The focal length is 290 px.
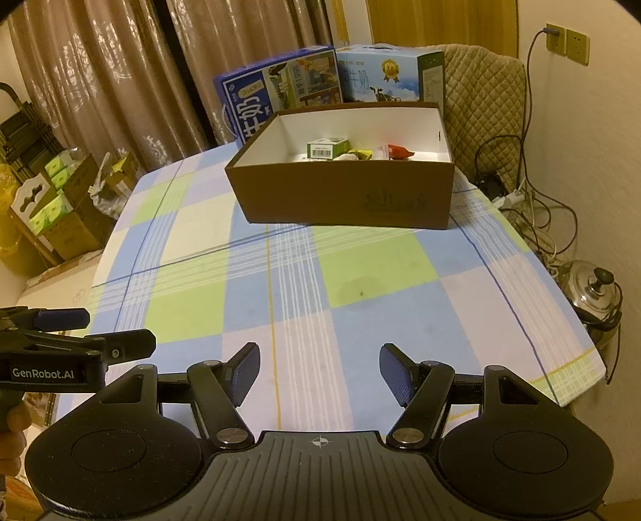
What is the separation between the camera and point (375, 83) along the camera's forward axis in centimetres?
59.1

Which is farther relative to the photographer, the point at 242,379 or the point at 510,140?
the point at 510,140

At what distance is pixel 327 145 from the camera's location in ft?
1.664

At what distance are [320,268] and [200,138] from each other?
1530 millimetres

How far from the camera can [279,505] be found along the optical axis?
0.039 metres

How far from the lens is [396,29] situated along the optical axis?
23.20 inches

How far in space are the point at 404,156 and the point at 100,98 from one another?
5.899ft

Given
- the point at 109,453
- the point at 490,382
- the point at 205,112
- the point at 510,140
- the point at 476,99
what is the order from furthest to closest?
the point at 205,112, the point at 510,140, the point at 476,99, the point at 490,382, the point at 109,453

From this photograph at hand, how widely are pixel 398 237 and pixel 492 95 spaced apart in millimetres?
693

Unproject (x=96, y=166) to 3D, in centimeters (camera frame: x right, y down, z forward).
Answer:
(-116.5, -58.2, 116.0)

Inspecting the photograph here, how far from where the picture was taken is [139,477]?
39 mm

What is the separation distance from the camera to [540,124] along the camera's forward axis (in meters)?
0.666

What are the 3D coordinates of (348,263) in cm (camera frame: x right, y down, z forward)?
(4.0, -2.0, 42.1)

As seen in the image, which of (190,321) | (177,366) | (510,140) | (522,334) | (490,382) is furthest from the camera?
(510,140)

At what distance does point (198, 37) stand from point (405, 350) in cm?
170.4

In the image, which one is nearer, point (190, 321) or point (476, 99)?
point (190, 321)

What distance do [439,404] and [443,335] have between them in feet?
0.908

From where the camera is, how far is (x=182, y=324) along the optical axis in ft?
1.331

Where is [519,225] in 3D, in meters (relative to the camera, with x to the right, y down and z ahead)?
(0.644, -0.170, 0.809)

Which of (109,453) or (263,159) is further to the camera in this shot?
(263,159)

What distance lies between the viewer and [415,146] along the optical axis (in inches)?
22.35

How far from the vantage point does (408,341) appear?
32.5 centimetres

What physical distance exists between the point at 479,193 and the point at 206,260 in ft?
1.624
